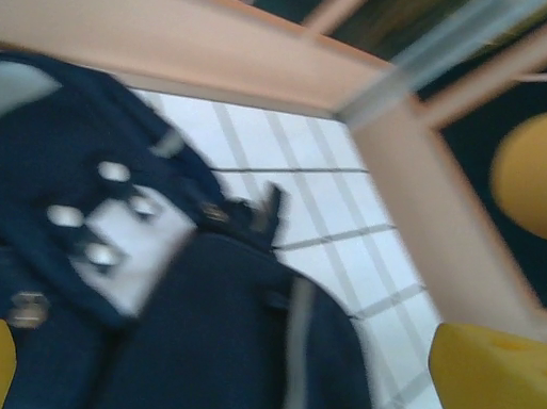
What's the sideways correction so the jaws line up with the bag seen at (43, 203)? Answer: left: 4.2 inches
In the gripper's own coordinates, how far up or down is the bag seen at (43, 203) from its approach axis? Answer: down: 1.9 inches
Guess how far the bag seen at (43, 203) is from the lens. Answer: about 10.1 inches
